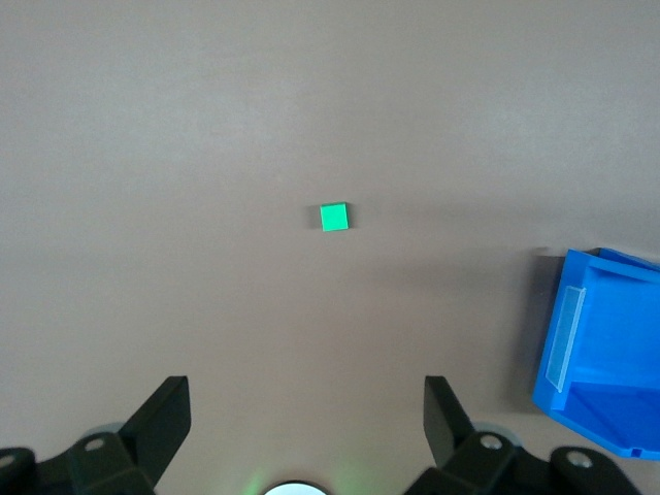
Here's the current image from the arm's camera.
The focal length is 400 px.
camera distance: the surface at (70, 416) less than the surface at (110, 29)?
no
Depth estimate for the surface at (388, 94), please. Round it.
51 cm
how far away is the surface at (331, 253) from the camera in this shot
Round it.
56 cm
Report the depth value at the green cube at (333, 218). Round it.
55 cm
